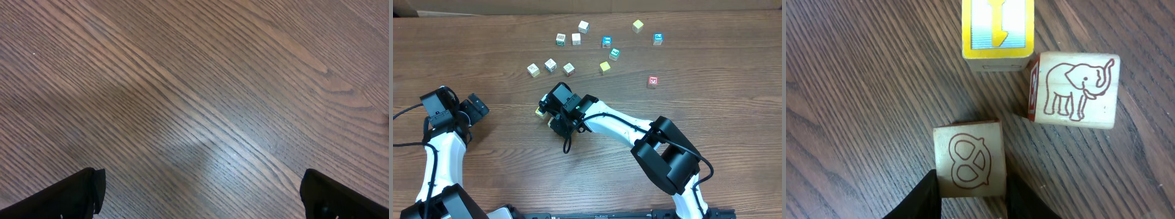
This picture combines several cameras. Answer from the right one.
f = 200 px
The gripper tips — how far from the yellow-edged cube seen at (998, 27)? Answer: About 7.0 centimeters.
